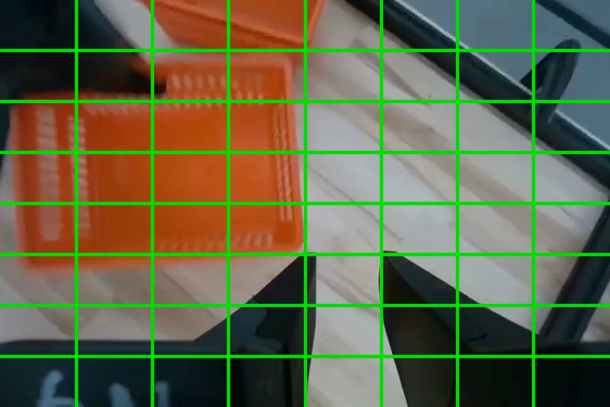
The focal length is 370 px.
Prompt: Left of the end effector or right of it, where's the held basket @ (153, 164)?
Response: left

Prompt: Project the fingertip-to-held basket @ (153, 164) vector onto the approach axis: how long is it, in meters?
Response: 0.207 meters

